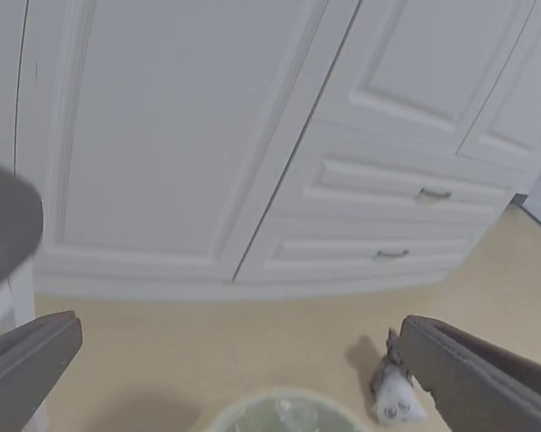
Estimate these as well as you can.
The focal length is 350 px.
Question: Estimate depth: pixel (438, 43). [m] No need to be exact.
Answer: 0.51

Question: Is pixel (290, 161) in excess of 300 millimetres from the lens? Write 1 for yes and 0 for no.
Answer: 1

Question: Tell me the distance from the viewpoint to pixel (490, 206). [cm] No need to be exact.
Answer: 93

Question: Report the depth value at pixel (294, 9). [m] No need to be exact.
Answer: 0.39

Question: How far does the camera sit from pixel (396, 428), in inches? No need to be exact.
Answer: 26

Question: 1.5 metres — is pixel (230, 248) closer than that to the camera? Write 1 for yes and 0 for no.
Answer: 1

